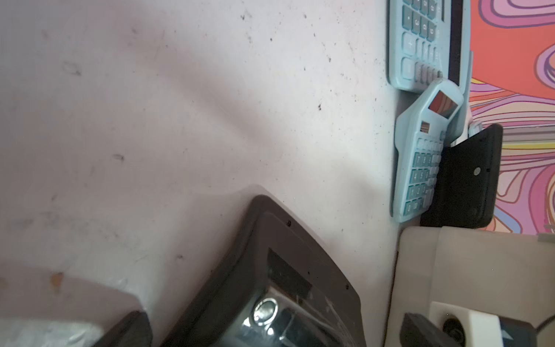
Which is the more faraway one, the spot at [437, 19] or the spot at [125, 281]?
spot at [437, 19]
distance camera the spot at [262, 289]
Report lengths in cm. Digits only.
9.9
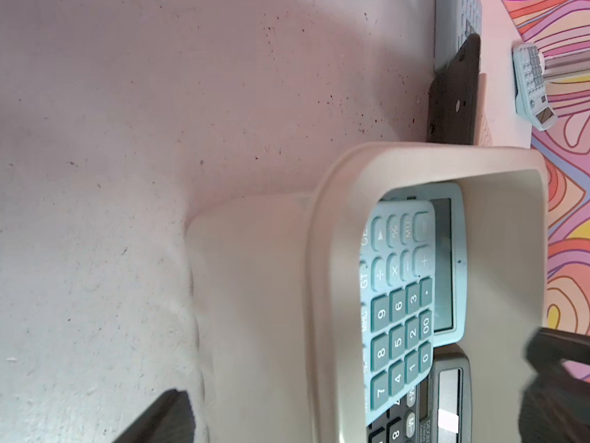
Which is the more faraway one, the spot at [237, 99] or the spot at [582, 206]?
spot at [582, 206]
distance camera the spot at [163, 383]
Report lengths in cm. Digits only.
21.3
